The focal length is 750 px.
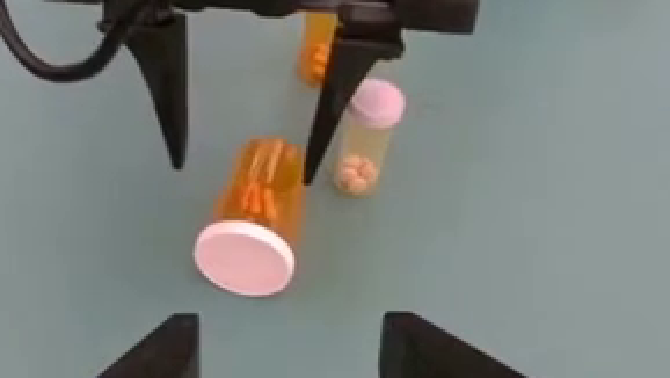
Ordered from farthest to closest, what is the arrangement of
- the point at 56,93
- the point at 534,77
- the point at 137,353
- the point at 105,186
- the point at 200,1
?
the point at 534,77 > the point at 56,93 > the point at 105,186 > the point at 200,1 > the point at 137,353

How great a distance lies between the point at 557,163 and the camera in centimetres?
43.5

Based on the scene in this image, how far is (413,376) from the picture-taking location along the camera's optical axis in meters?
0.093

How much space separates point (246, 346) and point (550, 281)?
0.153 metres

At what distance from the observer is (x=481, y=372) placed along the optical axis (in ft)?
0.282

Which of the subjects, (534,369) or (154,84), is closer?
(154,84)

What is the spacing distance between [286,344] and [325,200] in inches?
3.41

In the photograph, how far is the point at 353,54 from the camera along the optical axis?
313 mm

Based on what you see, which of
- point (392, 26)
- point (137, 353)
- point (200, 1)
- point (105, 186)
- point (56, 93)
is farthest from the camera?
point (56, 93)

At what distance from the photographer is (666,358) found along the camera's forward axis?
36.7cm

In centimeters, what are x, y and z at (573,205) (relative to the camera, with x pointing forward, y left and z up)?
(41.7, -12.3, -0.9)

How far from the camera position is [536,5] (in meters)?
0.519

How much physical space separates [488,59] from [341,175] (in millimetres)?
143

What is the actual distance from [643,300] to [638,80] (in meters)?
0.160

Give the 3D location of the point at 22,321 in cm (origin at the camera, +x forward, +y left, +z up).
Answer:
(32.2, 14.2, -6.0)

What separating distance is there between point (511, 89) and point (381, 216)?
13.1 centimetres

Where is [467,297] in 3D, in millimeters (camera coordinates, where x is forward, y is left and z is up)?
(370, -61, -52)

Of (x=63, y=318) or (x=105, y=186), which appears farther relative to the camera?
(x=105, y=186)

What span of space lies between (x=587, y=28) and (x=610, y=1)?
0.036 m

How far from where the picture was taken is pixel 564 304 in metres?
0.376

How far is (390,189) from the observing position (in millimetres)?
406

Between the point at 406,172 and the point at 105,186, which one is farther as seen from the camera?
the point at 406,172

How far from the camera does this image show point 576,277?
388 mm
